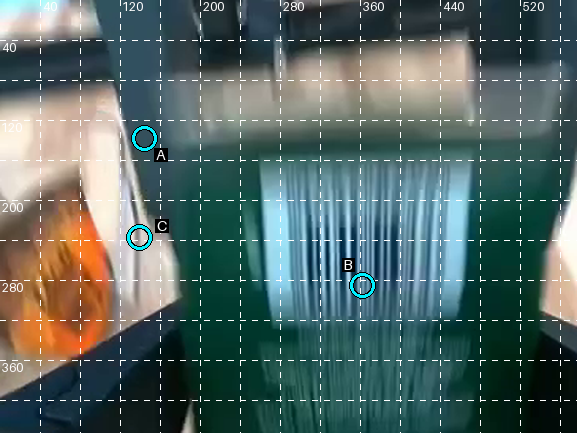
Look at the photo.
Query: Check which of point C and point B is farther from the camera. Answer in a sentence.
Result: The more distant is point C.
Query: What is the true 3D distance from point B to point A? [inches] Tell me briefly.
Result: Best guess: 1.6 inches.
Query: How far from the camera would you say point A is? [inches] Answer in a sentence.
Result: I'd say 3.2 inches.
